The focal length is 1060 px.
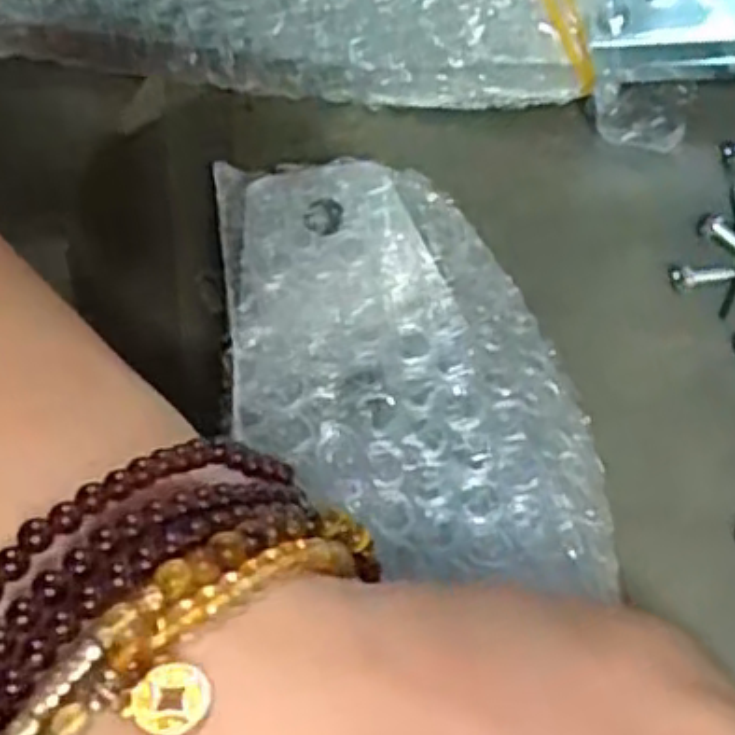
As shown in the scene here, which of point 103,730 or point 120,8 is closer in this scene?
point 103,730

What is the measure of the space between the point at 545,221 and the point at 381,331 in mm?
56

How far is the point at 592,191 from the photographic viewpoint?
23.1cm

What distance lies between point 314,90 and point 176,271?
49 millimetres

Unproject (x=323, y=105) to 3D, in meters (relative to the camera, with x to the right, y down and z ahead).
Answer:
(-0.010, -0.058, 0.232)

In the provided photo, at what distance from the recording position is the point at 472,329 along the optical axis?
20.0 cm

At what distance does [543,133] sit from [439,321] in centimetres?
6.1

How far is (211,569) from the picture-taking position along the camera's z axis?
5.29 inches

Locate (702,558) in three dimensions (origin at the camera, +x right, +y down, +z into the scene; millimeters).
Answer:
(66, 38, 206)

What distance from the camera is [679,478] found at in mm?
209

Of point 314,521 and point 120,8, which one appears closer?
point 314,521

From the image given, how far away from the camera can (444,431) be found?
193mm

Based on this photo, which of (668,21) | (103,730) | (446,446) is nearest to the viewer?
(103,730)

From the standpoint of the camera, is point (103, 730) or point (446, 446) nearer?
point (103, 730)

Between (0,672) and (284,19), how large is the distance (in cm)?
14.4

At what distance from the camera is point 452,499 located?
188mm

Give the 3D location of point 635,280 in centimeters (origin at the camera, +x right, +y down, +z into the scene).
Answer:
(5.8, -1.9, 22.4)

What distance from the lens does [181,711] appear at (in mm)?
122

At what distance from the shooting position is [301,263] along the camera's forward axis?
205mm

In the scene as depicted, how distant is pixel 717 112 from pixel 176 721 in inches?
6.98

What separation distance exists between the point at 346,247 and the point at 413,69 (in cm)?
4.2

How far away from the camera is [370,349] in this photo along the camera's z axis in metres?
0.199

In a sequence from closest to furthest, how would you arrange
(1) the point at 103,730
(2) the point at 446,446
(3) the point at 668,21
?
(1) the point at 103,730, (2) the point at 446,446, (3) the point at 668,21
